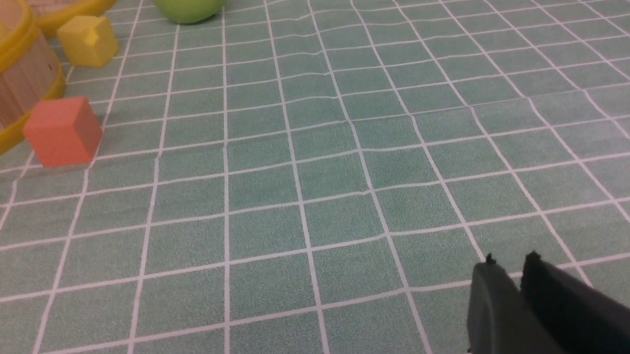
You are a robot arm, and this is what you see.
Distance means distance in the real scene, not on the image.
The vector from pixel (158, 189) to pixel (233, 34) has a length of 228 mm.
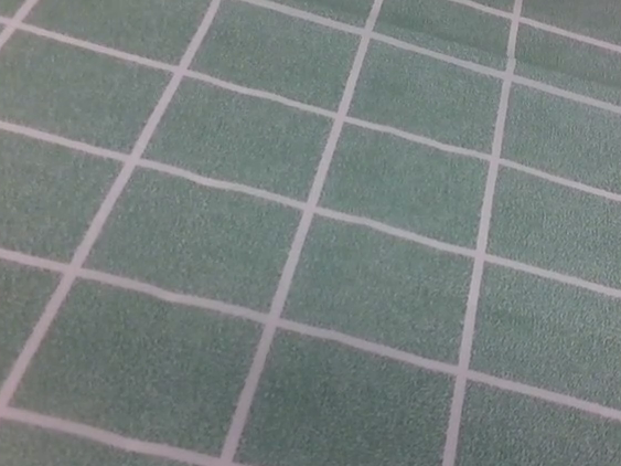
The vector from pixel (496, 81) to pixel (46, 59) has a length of 134 mm.
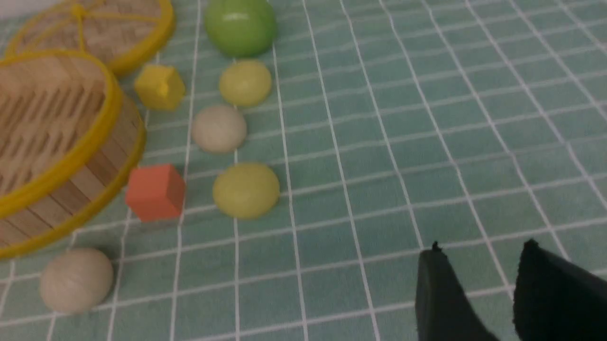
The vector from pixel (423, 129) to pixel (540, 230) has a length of 133 mm.
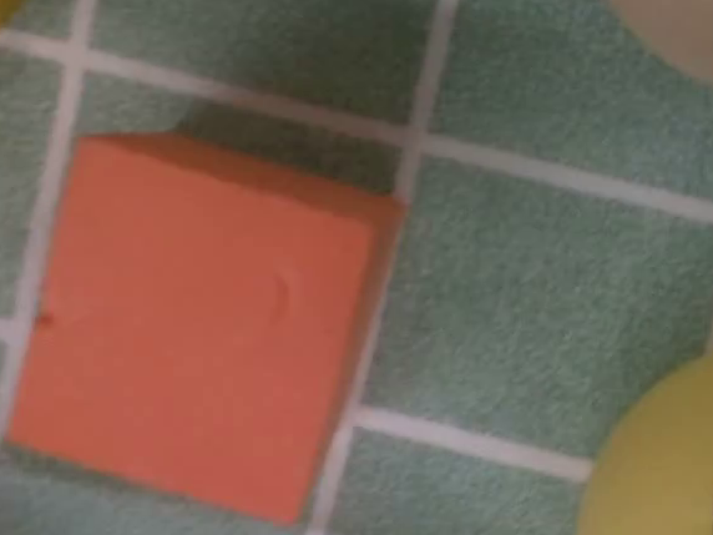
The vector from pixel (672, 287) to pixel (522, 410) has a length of 28 mm.
